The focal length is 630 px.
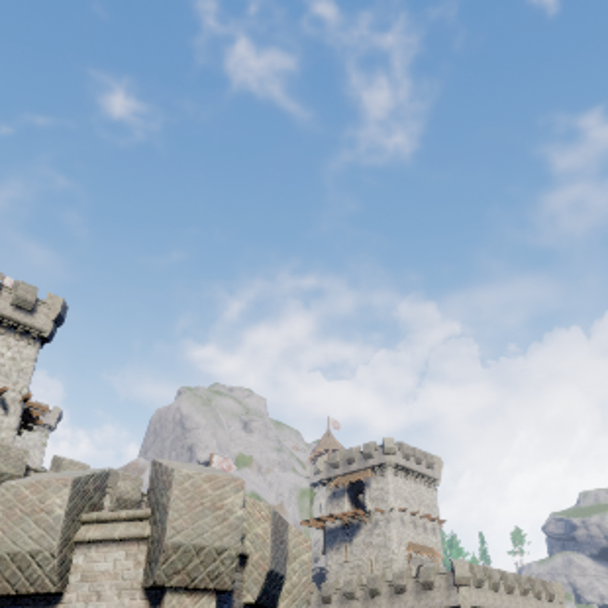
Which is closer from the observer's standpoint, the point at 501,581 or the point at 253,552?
the point at 253,552

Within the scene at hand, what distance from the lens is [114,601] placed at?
10645mm

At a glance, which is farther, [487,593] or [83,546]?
[487,593]

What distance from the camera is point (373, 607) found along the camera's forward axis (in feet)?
197

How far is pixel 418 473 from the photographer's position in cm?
7520

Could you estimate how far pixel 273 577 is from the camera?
12.9m

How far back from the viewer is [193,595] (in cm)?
1055

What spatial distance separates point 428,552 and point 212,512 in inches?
2624

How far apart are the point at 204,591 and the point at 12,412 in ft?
121

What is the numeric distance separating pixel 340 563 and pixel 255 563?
6391 cm

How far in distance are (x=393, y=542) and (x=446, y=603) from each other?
1323cm

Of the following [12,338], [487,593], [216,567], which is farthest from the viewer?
[487,593]

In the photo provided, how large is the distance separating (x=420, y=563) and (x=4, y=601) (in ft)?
216

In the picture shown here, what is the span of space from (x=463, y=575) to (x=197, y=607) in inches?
1994

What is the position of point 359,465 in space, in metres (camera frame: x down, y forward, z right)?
(19.08, 74.45, 6.95)

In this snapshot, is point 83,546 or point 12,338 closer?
point 83,546

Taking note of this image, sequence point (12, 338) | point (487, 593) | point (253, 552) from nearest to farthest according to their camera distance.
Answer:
point (253, 552) < point (12, 338) < point (487, 593)

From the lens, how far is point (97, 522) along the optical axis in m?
11.5

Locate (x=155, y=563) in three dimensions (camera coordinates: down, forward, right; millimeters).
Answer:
(4153, 10403, -2311)

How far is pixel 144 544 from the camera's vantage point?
11013 mm

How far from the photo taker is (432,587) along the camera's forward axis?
184ft

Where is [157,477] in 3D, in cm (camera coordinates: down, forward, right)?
(309, 1154, -254)

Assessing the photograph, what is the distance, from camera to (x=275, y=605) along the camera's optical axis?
44.0 feet
